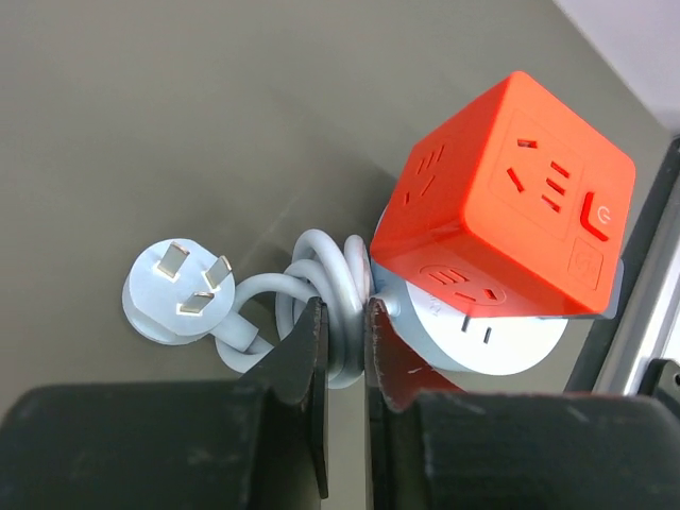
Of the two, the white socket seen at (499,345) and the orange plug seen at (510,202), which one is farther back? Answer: the white socket
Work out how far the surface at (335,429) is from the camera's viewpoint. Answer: 0.177 m
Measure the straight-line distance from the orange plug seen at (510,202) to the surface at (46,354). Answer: 0.161 m
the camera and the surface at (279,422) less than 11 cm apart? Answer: yep
